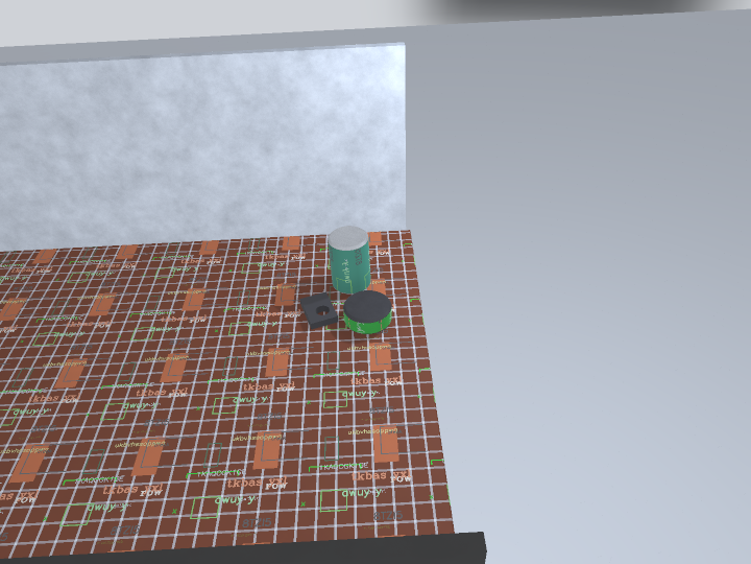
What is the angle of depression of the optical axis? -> Approx. 40°.
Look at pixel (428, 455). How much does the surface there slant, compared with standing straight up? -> Approx. 90°.
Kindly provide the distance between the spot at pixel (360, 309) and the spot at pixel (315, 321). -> Approx. 3.3 inches.
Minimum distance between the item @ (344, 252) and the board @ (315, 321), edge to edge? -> Approx. 0.9 inches.
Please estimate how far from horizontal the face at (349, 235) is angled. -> Approx. 0°.
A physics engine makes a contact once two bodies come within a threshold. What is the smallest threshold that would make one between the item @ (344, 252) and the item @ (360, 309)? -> Approx. 1.1 inches.
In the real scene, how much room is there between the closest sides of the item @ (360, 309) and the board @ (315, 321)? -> Approx. 0.4 inches.
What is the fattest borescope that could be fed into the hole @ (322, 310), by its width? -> Approx. 1.0 inches.
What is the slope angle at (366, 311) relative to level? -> Approx. 0°.
